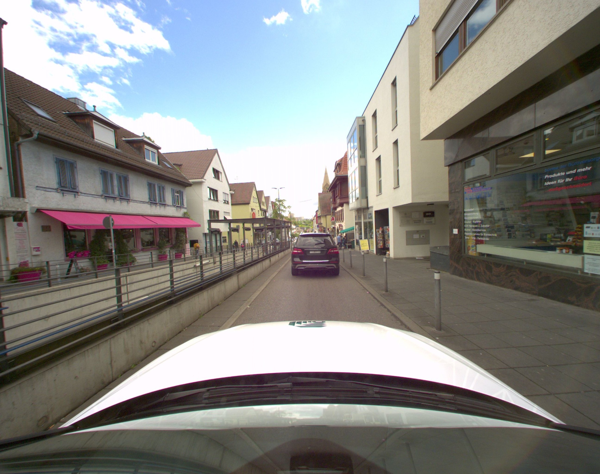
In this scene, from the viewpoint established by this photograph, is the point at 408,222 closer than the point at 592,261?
No

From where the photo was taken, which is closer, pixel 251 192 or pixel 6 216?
pixel 6 216

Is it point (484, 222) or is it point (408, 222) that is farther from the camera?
point (408, 222)

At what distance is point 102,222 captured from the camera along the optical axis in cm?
1091

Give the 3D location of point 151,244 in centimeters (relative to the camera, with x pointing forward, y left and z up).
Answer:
(1973, 1340, -74)

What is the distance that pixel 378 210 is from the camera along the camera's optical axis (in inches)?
599

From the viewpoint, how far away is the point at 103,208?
44.0 feet

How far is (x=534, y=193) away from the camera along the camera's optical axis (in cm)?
672

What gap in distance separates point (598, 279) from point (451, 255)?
147 inches

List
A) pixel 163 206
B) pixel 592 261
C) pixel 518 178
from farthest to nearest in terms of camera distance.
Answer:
pixel 163 206
pixel 518 178
pixel 592 261

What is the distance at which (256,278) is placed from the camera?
8.38 m

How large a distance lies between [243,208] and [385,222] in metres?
34.9

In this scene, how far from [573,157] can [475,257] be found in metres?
3.07

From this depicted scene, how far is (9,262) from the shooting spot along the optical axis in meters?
9.29

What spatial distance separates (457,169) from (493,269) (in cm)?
310

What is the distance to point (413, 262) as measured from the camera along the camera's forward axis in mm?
10763

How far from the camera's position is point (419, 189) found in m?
10.2

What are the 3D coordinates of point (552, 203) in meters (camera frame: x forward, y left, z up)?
(6.56, -7.26, 0.94)

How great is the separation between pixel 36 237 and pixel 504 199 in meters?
18.4

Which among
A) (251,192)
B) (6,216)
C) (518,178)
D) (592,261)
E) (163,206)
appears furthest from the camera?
(251,192)

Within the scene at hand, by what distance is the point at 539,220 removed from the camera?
652 cm

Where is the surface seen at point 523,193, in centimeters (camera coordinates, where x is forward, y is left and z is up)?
(671, -656, 124)

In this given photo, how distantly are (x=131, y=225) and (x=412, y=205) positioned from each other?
1670 centimetres
